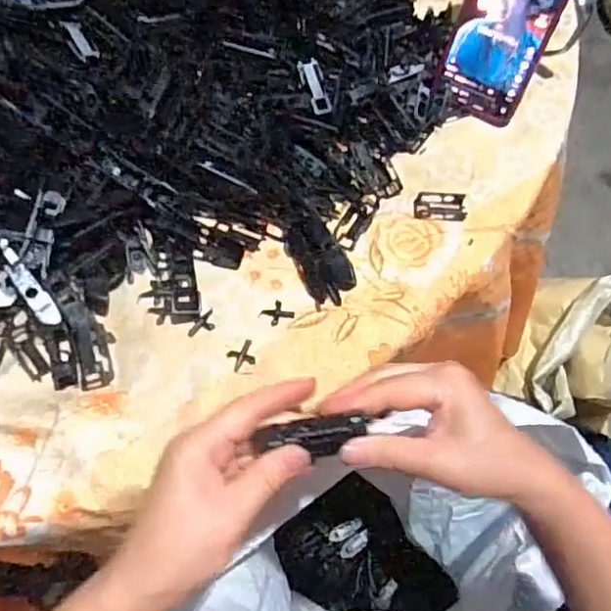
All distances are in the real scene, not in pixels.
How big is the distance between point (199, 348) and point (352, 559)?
23.47 inches

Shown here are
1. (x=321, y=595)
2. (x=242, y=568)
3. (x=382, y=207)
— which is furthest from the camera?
(x=321, y=595)

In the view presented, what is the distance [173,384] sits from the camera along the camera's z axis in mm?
386

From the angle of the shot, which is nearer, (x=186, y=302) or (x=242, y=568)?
(x=186, y=302)

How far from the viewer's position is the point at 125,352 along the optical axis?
15.69 inches

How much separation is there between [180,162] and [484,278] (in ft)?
0.776

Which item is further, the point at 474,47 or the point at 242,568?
the point at 242,568

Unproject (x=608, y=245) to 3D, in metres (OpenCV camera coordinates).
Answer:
(0.662, -0.132, 1.218)

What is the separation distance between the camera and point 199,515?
0.298 m

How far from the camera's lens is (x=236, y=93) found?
1.400ft

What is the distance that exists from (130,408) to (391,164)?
261mm

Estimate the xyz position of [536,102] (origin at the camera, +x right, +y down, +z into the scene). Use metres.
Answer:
(0.205, -0.180, 0.496)

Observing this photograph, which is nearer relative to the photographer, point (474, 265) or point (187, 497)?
point (187, 497)

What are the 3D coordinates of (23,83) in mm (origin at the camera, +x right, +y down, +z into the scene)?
(-196, -157, 428)

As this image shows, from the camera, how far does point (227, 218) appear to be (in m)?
0.444

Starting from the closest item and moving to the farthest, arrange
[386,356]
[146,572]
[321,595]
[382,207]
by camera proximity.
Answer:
[146,572]
[386,356]
[382,207]
[321,595]

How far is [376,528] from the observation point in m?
0.866

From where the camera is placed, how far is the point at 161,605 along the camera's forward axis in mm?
291

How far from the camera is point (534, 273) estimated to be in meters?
0.618

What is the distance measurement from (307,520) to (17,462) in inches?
23.66

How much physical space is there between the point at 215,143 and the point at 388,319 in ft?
0.581

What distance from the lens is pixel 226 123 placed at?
0.426m

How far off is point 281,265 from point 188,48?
168 millimetres
